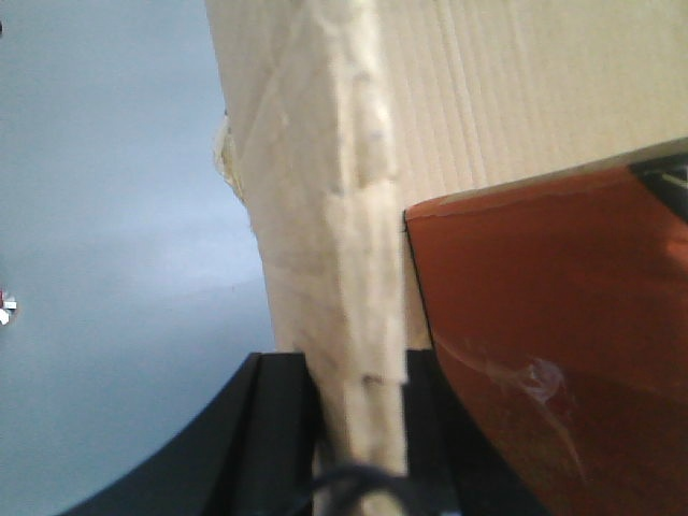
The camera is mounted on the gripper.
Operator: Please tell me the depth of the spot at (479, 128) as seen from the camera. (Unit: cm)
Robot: ~26.1cm
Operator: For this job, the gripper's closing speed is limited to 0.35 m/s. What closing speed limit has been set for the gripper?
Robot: The gripper's closing speed limit is 0.35 m/s.
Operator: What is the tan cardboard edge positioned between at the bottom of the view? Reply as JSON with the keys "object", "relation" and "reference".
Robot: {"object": "tan cardboard edge", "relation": "between", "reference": "black gripper fingers"}
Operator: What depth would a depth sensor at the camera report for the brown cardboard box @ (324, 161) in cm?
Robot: ~7.9cm
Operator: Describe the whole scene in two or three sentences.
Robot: A creased, worn piece of tan cardboard runs from the top of the view down between black gripper fingers. To its right are more tan cardboard and a shiny red-brown panel with a black patch near its upper corner. The left side is a mostly plain blue-grey surface.
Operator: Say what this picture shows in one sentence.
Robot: A close-up from a gripper camera shows a worn tan cardboard edge between two black fingers, with a red-brown surface to the right.
